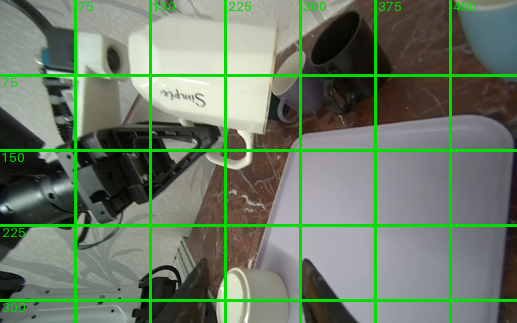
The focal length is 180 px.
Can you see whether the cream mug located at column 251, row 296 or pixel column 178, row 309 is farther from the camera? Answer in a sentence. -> The cream mug located at column 251, row 296 is further.
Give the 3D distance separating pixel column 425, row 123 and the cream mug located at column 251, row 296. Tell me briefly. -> 29.4 cm or so.
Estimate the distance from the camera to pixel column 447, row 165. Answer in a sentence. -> Its depth is about 19.1 cm.
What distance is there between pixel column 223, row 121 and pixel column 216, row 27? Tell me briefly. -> About 5.9 cm.
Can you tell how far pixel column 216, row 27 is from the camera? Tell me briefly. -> Maybe 12.3 cm.
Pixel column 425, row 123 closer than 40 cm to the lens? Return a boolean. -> true
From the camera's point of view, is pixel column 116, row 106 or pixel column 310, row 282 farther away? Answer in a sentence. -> The farther one is pixel column 116, row 106.
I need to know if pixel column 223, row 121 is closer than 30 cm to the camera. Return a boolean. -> true
